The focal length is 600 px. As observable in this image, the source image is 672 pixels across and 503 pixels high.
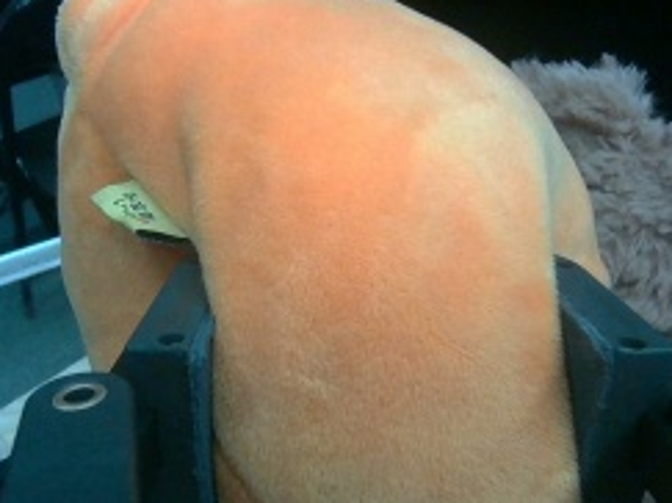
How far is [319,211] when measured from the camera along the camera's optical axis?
0.262ft

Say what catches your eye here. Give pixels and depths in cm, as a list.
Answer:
- small paper tag (136, 205): 9.7 cm

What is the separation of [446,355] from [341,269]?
0.017 meters

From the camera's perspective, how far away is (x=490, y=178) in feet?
0.276

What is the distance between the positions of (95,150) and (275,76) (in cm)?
3.6

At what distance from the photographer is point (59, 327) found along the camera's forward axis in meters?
1.392

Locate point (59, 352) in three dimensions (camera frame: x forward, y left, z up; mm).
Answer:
(1331, 627, -229)

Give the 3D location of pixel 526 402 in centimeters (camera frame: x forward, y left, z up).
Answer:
(7.8, -2.5, -2.0)

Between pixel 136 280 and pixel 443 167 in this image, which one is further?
pixel 136 280

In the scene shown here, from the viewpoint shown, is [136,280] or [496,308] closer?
[496,308]

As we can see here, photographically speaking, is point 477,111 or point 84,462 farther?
point 477,111

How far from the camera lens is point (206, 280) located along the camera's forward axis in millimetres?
84

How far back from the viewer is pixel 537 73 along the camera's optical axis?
21.3cm

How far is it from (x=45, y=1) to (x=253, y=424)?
952mm

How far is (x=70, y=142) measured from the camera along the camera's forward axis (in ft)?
0.346

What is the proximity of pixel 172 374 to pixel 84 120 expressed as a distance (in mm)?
53

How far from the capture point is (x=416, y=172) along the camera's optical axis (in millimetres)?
81

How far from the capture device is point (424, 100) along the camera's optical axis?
0.087 m
